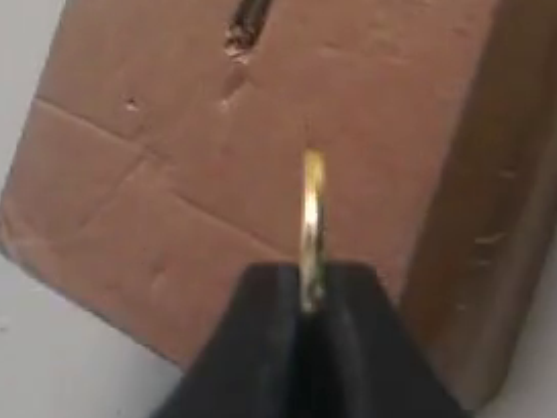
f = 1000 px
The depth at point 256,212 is 26.2 centimeters.
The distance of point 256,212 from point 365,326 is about 16.2 centimeters.
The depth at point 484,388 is 31.7 centimeters.
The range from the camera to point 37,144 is 30.6 centimeters.
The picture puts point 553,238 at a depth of 32.7 centimeters.
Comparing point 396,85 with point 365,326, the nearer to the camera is point 365,326.
